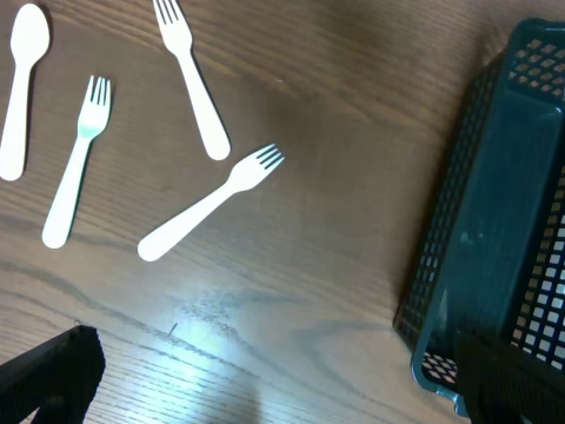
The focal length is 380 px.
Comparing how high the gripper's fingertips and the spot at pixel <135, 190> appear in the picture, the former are lower.
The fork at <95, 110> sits 13.1 inches from the gripper's fingertips.
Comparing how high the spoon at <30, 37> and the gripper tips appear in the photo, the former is higher.
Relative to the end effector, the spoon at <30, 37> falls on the left.
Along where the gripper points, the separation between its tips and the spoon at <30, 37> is 12.4 inches.
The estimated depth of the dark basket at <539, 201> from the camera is 14.6 inches.
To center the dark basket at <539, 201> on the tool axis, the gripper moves 10.2 inches right and 3.2 inches down.
